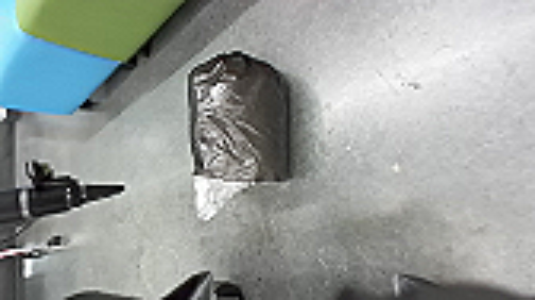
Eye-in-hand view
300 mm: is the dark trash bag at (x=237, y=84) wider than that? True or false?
false
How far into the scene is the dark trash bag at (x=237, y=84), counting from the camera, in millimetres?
650 mm
